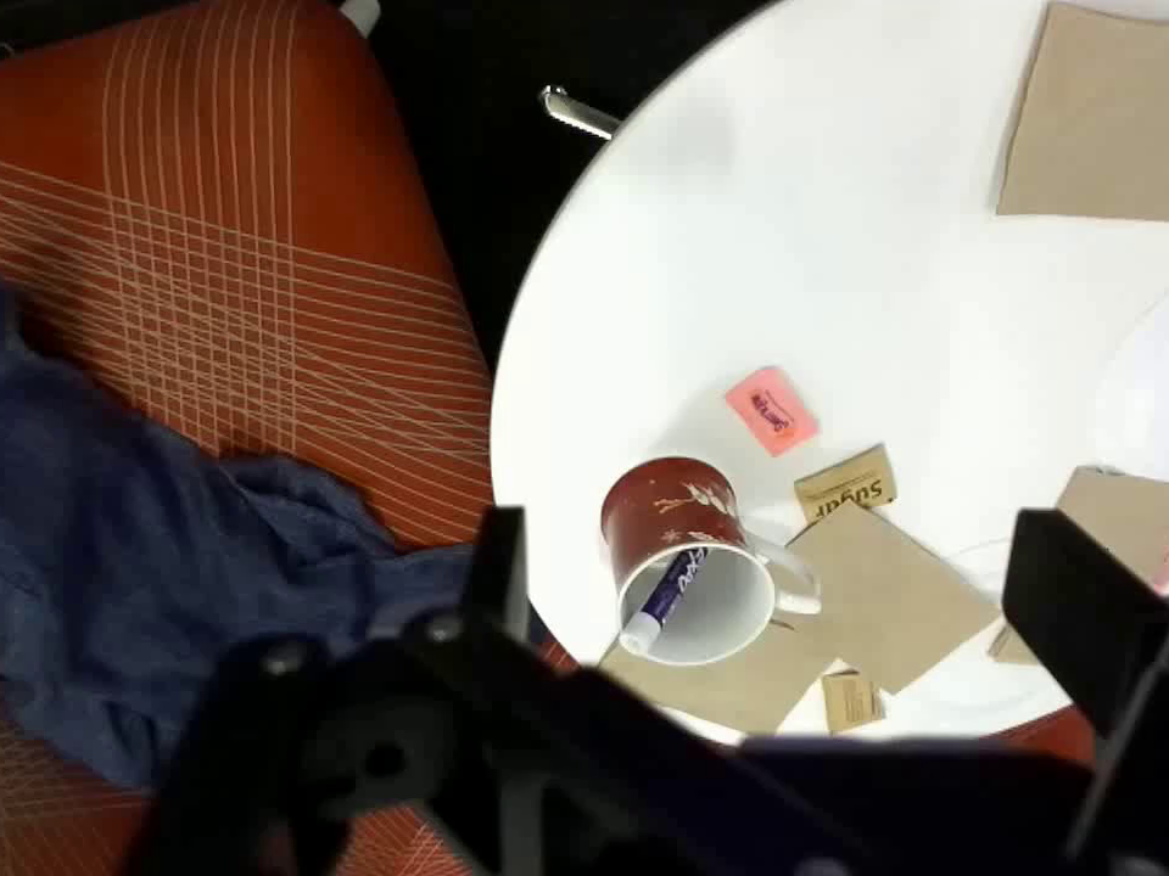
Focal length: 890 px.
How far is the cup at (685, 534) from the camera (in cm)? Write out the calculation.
True size ≈ 12.6 cm
Endpoints: (650, 462), (741, 648)
Size in the image = √((741 - 650)² + (648 - 462)²) = 207 px
Depth = focal length · true size / size in the image = 890 · 12.6 / 207 = 54.2 cm
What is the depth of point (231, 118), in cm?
70.2
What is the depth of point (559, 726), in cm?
8.9
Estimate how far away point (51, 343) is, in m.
0.769
